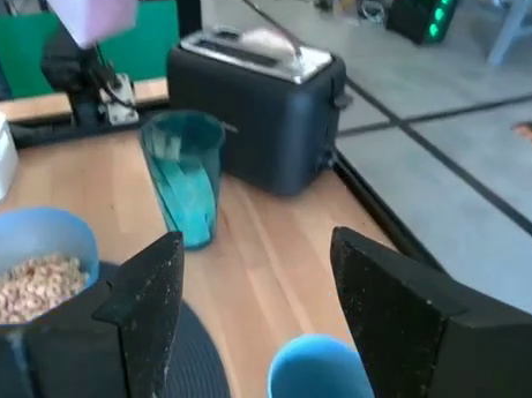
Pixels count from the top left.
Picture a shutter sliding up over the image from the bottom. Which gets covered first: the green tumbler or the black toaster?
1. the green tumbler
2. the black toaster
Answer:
1.
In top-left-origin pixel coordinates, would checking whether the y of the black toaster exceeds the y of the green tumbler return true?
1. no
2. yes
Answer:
1.
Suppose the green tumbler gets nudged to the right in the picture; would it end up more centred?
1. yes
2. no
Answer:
1.
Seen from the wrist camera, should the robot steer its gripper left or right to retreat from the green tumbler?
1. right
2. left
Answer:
1.
